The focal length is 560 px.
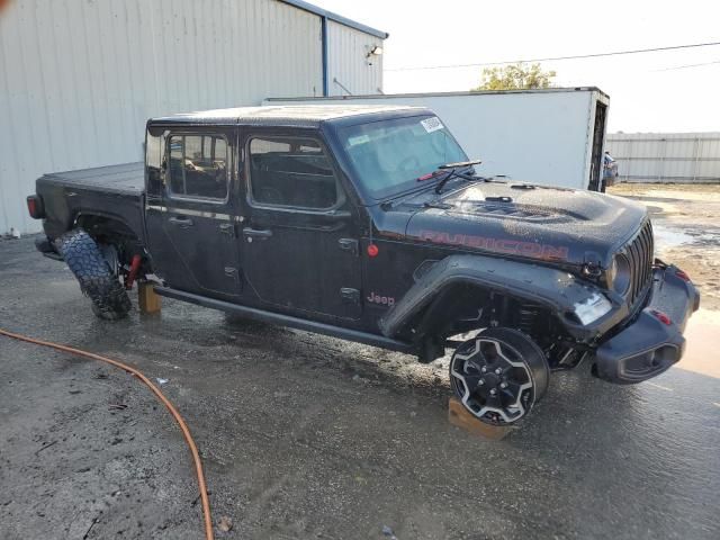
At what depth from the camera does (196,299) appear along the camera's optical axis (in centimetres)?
445

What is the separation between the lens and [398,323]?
327 centimetres

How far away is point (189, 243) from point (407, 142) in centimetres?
183

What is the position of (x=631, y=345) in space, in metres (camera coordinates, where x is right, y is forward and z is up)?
(1.34, 2.76, -0.38)

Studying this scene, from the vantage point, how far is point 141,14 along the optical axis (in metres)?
10.7

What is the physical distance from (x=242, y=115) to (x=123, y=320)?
2.53 meters

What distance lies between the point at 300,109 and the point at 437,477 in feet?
8.71

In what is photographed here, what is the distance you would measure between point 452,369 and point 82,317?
393 cm

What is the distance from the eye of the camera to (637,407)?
367 centimetres

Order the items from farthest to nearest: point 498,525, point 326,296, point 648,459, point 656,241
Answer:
1. point 656,241
2. point 326,296
3. point 648,459
4. point 498,525

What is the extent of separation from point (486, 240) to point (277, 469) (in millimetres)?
1676

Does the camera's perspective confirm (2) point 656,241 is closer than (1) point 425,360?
No

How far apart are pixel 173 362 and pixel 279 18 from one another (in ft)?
39.6

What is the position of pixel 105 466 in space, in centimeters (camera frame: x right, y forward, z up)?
(-138, 303, -106)

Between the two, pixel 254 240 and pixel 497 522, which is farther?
pixel 254 240

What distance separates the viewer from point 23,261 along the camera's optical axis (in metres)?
7.74

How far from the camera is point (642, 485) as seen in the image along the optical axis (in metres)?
2.85

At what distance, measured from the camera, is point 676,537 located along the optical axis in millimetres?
2486

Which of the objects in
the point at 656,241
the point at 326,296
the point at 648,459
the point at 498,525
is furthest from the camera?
the point at 656,241

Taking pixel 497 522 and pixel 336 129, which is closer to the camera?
pixel 497 522

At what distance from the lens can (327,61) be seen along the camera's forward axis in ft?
53.3

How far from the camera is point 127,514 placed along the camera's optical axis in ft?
8.70

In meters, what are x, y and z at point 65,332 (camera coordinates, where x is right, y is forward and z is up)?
(-2.65, 5.03, -0.56)
